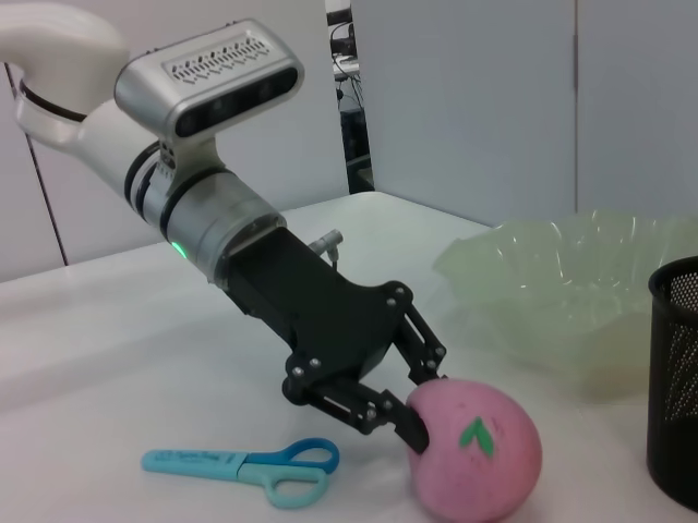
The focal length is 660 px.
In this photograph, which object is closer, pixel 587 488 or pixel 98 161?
pixel 587 488

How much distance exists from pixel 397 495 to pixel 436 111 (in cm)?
51.8

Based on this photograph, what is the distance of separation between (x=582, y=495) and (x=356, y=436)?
5.25 inches

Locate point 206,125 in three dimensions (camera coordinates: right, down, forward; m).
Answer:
(-0.069, -0.064, 0.308)

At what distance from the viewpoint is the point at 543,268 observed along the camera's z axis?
0.557m

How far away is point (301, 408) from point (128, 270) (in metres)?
0.396

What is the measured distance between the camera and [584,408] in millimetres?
404

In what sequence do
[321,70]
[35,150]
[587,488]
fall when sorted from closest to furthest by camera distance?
1. [587,488]
2. [35,150]
3. [321,70]

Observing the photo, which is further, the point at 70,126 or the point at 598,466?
the point at 70,126

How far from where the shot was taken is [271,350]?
524mm

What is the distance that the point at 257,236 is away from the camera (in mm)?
359

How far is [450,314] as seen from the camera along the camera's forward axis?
0.547 metres

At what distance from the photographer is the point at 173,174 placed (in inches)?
13.90

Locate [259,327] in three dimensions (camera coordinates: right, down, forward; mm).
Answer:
(-84, 55, 567)

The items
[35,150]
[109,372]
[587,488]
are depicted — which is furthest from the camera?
[35,150]

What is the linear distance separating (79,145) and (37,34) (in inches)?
2.58

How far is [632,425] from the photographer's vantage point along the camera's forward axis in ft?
1.257

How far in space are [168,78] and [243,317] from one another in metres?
0.322

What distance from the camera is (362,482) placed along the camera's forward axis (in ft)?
1.192

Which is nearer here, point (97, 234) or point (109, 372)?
point (109, 372)

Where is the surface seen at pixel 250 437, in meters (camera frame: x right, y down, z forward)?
(-0.067, 0.109, 0.416)

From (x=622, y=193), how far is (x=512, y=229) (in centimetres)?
9.7

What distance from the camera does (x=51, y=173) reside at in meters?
0.772
